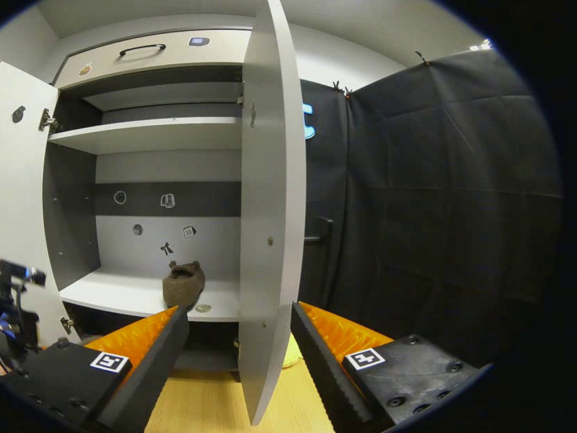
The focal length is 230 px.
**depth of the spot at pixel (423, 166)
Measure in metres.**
0.764 m

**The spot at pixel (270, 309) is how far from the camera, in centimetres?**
18.8 cm

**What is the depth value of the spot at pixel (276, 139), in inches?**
6.8 in

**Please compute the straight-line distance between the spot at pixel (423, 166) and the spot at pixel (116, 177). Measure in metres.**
1.133 m

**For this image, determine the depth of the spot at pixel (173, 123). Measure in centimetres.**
35.3 cm

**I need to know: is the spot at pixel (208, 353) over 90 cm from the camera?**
No

